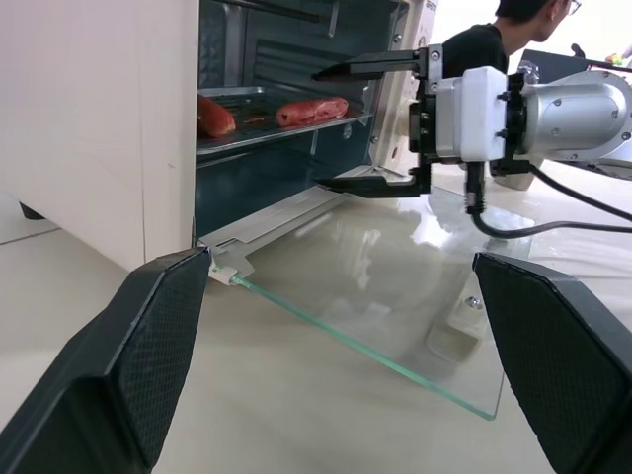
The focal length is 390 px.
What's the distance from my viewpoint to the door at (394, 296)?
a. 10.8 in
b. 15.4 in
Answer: a
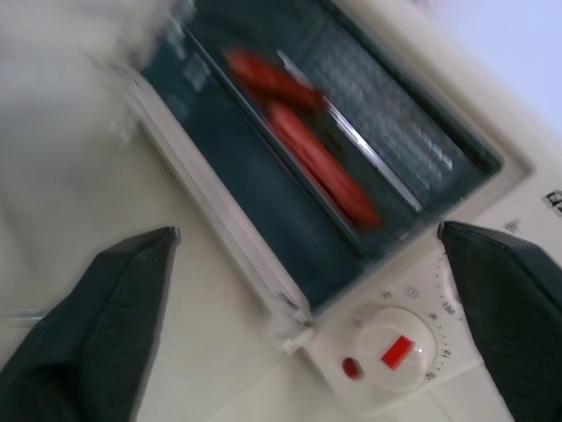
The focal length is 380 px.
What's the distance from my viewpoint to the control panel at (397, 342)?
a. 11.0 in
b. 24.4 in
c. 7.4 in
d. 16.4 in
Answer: c
